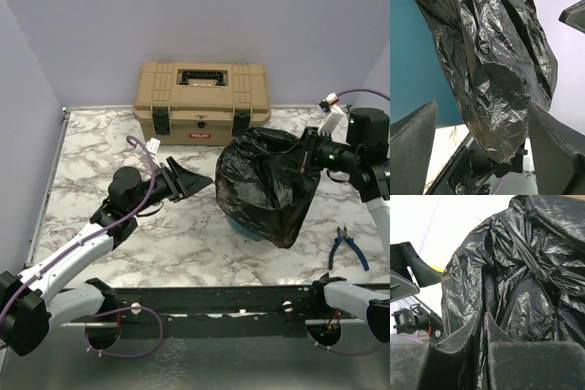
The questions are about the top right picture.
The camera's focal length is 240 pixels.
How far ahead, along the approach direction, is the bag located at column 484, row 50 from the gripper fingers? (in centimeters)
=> About 4.2 cm.
